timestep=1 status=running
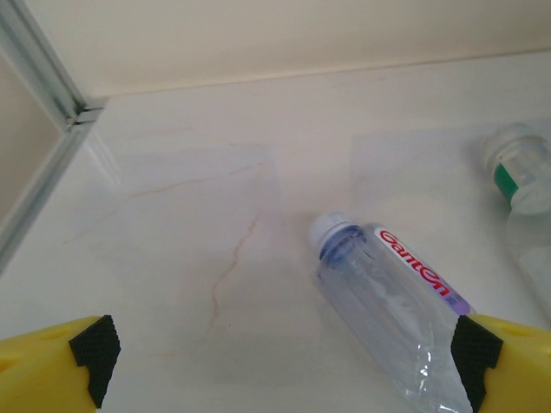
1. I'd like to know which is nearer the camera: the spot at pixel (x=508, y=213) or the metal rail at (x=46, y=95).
spot at pixel (x=508, y=213)
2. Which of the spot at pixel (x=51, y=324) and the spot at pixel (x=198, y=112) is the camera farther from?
spot at pixel (x=198, y=112)
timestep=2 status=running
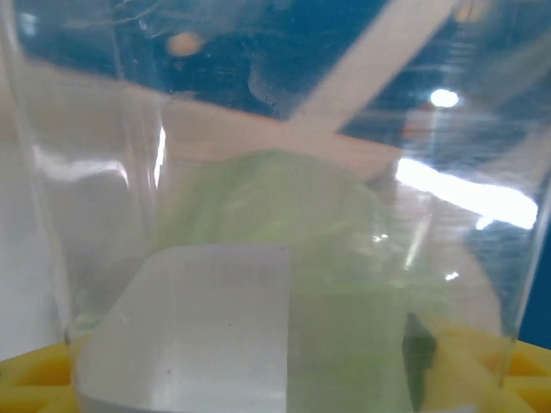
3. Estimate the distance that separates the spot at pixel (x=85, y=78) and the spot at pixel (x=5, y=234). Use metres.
0.212
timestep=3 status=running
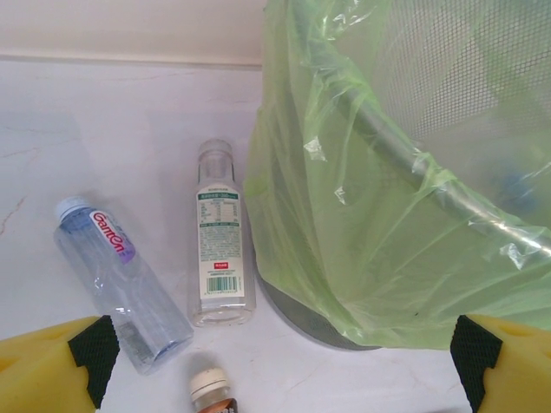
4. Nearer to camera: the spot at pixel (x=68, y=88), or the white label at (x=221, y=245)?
white label at (x=221, y=245)
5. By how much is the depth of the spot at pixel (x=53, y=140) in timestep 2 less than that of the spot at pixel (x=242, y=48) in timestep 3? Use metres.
0.186
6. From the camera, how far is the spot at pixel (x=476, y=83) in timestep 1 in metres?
0.361
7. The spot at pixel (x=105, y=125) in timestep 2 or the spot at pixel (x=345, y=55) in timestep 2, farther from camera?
spot at pixel (x=345, y=55) in timestep 2
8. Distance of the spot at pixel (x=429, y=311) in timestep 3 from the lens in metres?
0.154
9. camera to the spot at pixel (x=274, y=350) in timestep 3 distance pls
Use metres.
0.335
